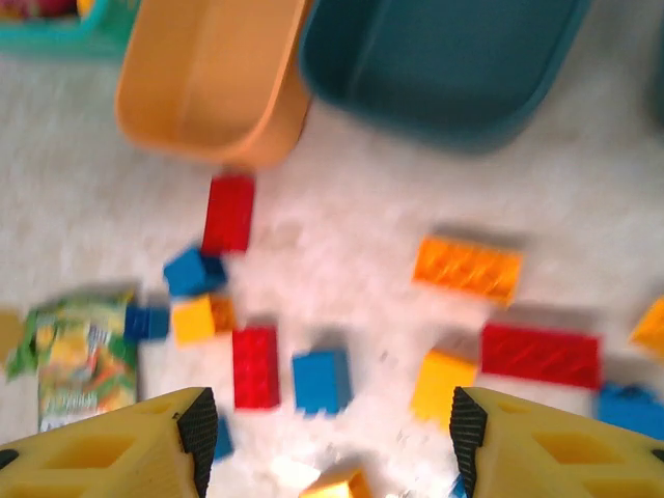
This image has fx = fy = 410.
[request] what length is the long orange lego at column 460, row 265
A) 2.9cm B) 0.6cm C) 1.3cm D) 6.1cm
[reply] D)
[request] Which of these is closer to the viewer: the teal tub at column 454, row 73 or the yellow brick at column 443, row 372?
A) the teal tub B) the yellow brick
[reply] B)
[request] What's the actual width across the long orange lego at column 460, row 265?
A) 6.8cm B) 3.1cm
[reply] B)
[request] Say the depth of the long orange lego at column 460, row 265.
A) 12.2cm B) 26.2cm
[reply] B)
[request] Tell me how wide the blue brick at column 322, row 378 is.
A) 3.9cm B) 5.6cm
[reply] A)
